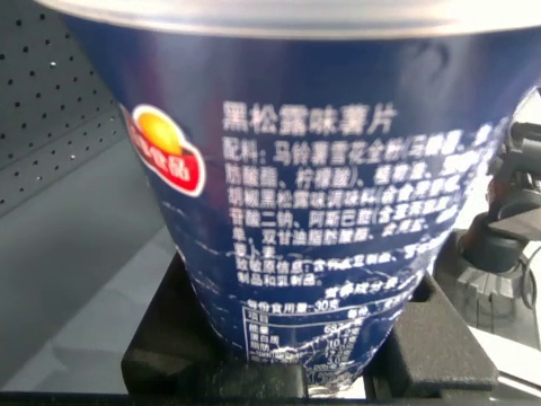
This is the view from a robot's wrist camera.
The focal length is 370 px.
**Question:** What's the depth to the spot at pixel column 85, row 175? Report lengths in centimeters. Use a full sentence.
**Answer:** The estimated depth of the spot at pixel column 85, row 175 from the camera is 48.2 cm.

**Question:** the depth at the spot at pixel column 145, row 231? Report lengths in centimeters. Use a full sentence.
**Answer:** Seen from the camera, the spot at pixel column 145, row 231 lies at a depth of 43.9 cm.

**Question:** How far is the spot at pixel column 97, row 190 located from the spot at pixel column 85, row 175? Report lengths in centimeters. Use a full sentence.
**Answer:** The estimated distance from the spot at pixel column 85, row 175 to the spot at pixel column 97, row 190 is 3.2 cm.

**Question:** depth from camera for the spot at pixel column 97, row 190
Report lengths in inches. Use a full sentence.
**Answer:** The distance from the camera to the spot at pixel column 97, row 190 is 18.5 in.

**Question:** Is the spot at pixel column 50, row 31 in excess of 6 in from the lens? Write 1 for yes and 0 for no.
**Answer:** 1

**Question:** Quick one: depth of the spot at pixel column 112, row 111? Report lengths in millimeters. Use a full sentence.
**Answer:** The depth of the spot at pixel column 112, row 111 is 511 mm.

